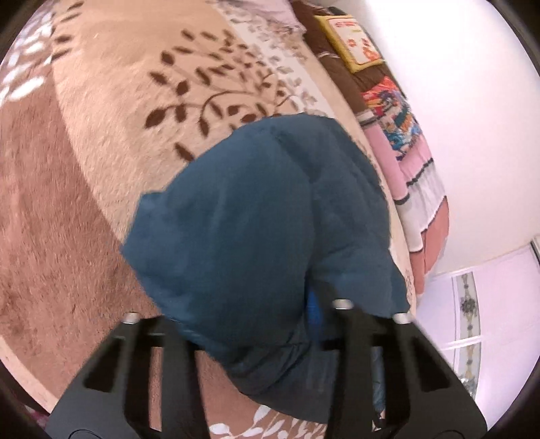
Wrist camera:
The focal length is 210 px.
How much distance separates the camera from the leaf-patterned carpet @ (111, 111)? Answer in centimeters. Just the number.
10.7

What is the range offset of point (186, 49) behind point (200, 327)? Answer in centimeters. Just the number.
10.1

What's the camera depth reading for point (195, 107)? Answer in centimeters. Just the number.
16.8

